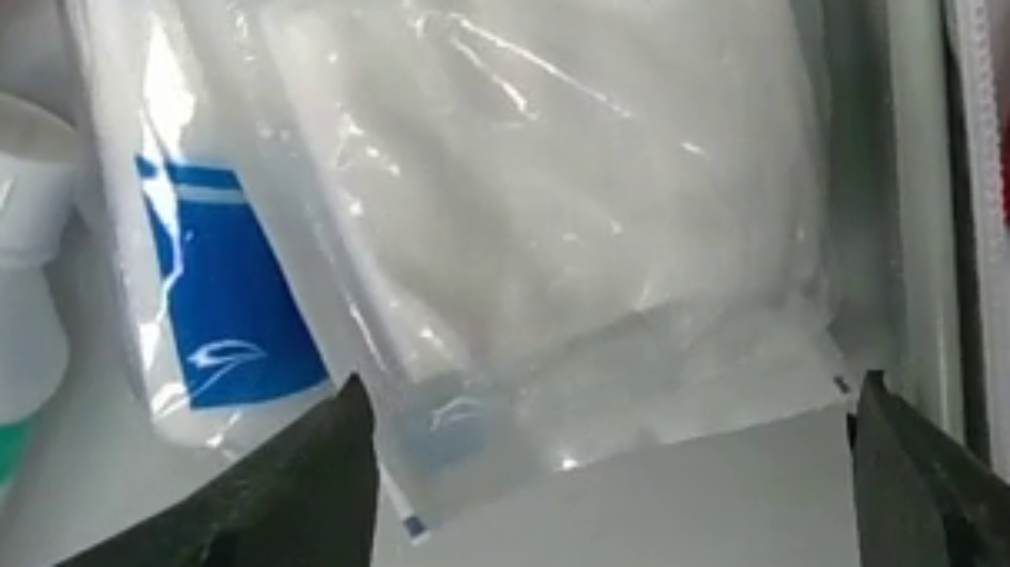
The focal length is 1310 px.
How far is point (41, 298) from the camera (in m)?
0.22
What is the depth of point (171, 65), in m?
0.20
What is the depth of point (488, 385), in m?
0.20
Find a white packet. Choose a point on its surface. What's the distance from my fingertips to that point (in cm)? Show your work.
Where the fingertips would meet: at (611, 431), depth ≈ 14.9 cm
White packet: at (491, 1), depth ≈ 19.5 cm
Forward = object depth - fingertip depth = 19.5 - 14.9 = 4.6 cm
Right of the fingertips ≈ -2.0 cm
Down from the fingertips ≈ -5.8 cm
Straight-line distance = √(forward² + right² + down²) = √(4.6² + (-2.0)² + (-5.8)²) = 7.7 cm
